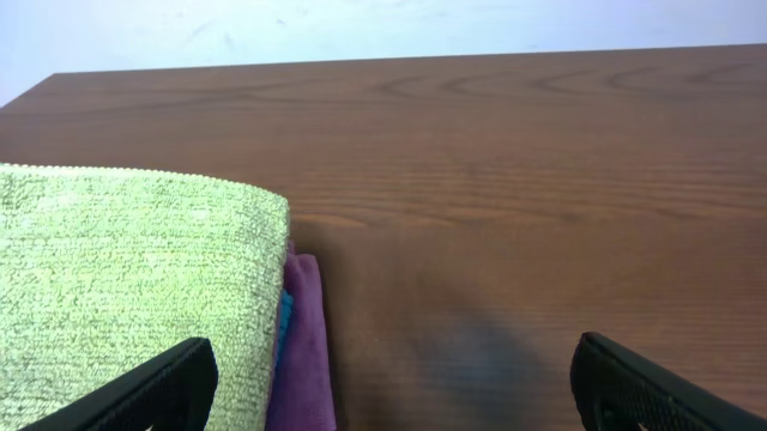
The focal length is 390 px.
Please say if the square at <121, 287> is on the left or right of the tool.
Going by the photo, left.

How far sideways must you move the gripper to be aligned with the purple cloth at <306, 348>?
For the purple cloth at <306, 348>: 4.6 centimetres to the left.

what's the forward distance to the purple cloth at <306, 348> from the fingertips along the tool axis
9.6 centimetres more.

